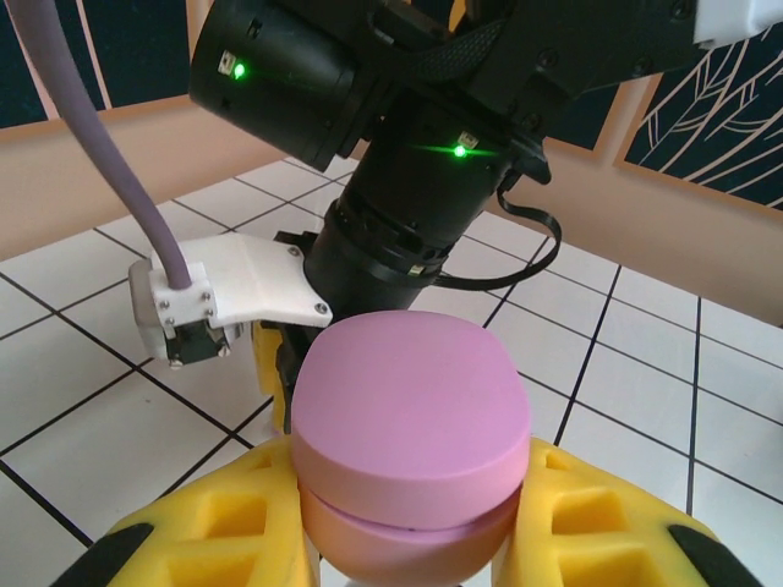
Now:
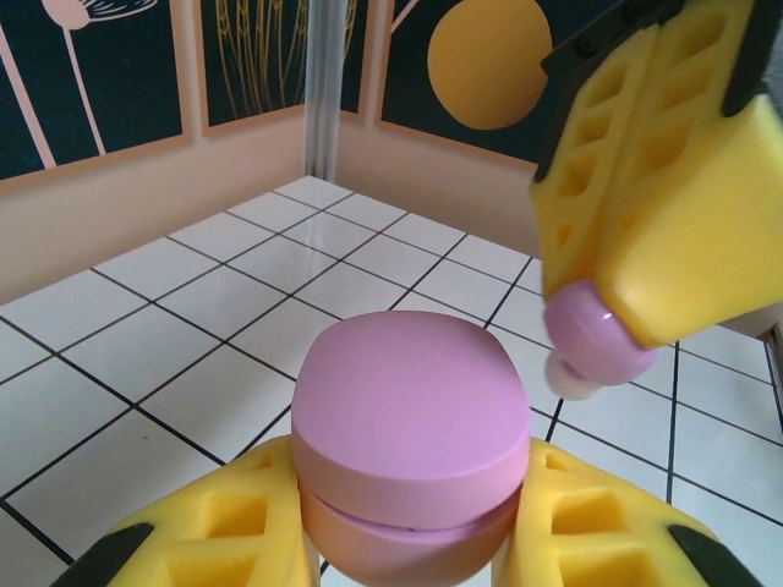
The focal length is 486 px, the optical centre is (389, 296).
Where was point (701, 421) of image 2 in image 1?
[723, 407]
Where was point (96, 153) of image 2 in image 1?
[101, 107]
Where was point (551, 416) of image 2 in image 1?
[568, 396]
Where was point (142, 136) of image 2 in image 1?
[150, 92]
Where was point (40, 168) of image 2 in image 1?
[43, 118]
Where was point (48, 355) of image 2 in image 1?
[48, 313]
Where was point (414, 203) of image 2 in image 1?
hidden
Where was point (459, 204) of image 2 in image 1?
hidden
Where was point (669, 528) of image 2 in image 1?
on the gripper
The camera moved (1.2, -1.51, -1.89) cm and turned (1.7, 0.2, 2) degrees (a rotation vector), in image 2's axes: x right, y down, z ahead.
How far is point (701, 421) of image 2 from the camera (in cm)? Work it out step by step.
In image 1: (723, 407)
Lens distortion: small
Without the rotation = (723, 407) rotated by (-1.7, -0.2, -2) degrees = (727, 410)
Parallax in x = 727 - 701 = 26 px
Pixels from centre = 727 - 389 = 338 px
Depth = (focal length * move right - pixels from centre * move ahead) / parallax = (486 * 1.2 - 338 * (-1.89)) / 26 = (583.2 - (-638.82)) / 26 = 1222.02 / 26 = 47.0 cm
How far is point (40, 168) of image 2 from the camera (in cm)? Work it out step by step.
In image 1: (43, 118)
Lens distortion: small
Without the rotation = (43, 118) rotated by (-1.7, -0.2, -2) degrees = (38, 146)
Parallax in y = 146 - 168 = -22 px
Pixels from centre = 146 - 296 = -150 px
Depth = (focal length * move down - pixels from centre * move ahead) / parallax = (486 * (-1.51) - (-150) * (-1.89)) / (-22) = (-733.86 - 283.5) / (-22) = -1017.36 / (-22) = 46.2 cm
